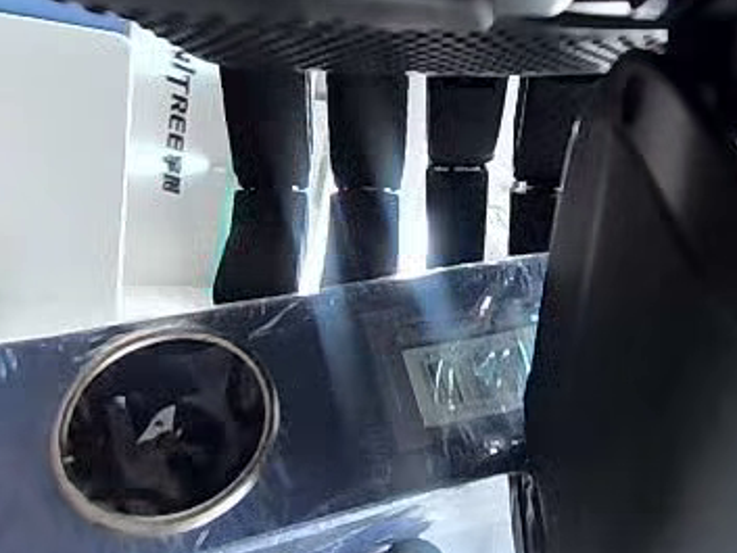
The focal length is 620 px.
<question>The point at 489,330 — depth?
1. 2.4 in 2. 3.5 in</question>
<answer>2. 3.5 in</answer>
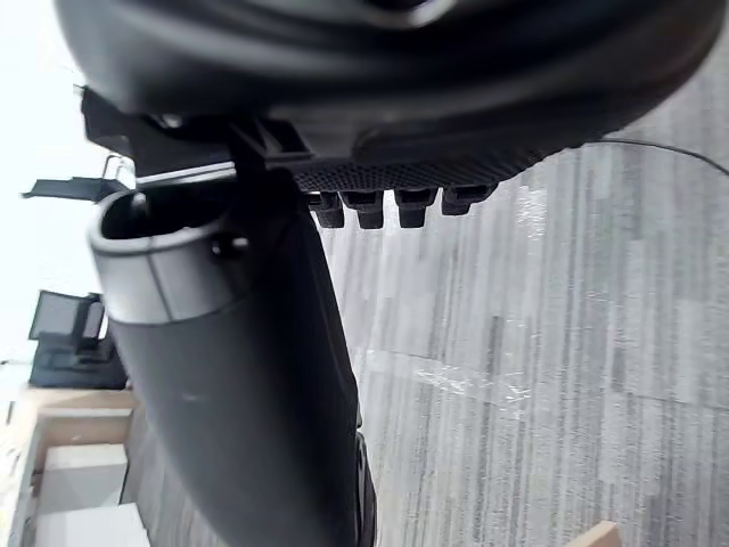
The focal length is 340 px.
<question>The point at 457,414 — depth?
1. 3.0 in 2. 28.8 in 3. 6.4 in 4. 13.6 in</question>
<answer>2. 28.8 in</answer>
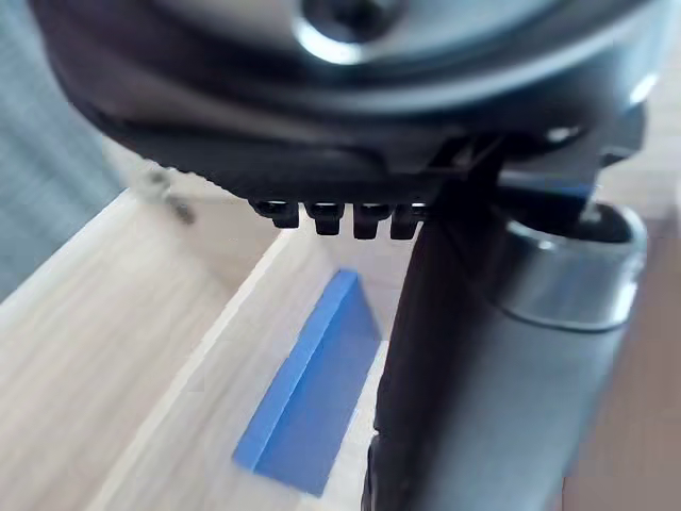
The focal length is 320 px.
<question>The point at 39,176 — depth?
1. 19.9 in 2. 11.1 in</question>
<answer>1. 19.9 in</answer>
